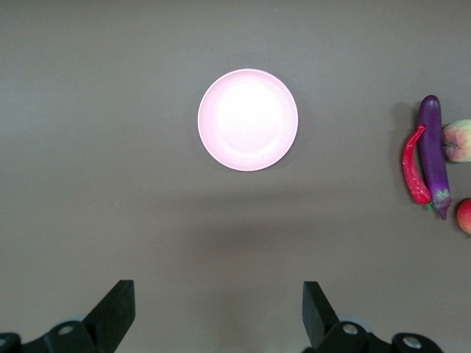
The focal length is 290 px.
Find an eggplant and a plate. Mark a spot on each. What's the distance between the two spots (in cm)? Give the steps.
Eggplant: pixel (430, 143), depth ~ 53.9 cm
Plate: pixel (247, 113), depth ~ 57.3 cm
Offset in the image plane ~ 35.4 cm
Depth offset = 57.3 - 53.9 = 3.4 cm
Total distance = sqrt(offset in the image plane**2 + depth offset**2) = sqrt(35.4**2 + 3.4**2) = 35.6 cm
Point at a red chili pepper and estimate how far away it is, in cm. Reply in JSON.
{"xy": [419, 191], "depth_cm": 56.4}
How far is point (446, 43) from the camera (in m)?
0.539
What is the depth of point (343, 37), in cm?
54.7
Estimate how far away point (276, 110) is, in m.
0.566
